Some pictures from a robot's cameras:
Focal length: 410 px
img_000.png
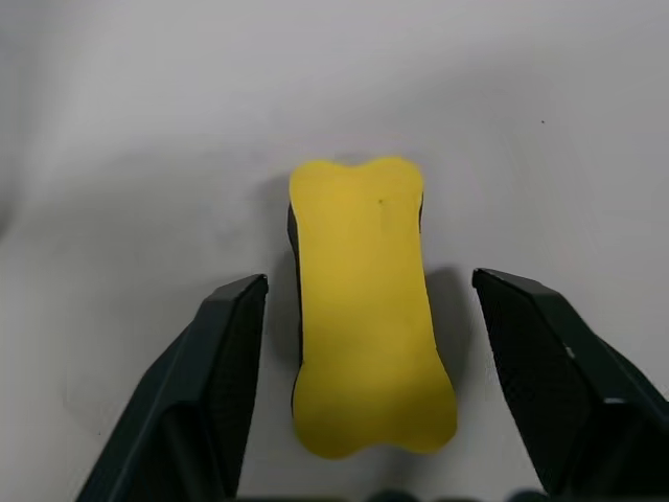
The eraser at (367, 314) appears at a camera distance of 3.6 inches.
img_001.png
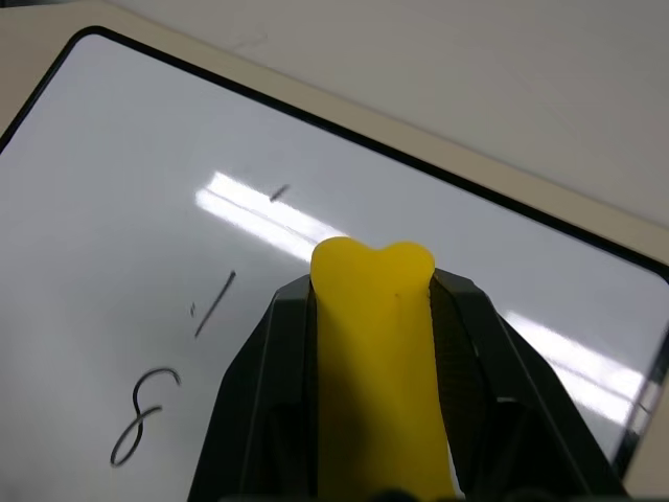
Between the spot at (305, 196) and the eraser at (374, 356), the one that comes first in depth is the eraser at (374, 356).
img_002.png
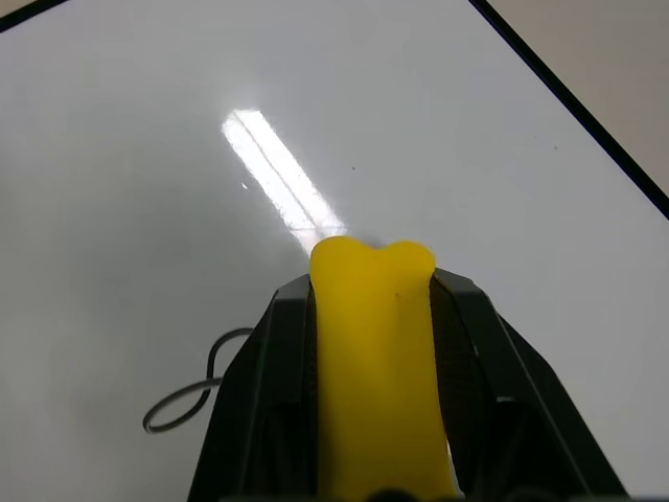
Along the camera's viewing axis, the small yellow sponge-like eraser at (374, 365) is 3.3 inches out.
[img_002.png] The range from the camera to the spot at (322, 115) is 5.2 inches.
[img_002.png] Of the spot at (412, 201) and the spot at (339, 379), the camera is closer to the spot at (339, 379).
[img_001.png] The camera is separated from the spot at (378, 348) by 3.6 inches.
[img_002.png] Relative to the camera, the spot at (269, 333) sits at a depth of 2.7 inches.
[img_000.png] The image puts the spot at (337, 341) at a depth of 3.5 inches.
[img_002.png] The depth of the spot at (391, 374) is 3.2 inches.
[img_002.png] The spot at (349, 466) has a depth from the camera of 3.0 inches.
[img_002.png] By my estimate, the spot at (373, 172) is 5.0 inches from the camera.
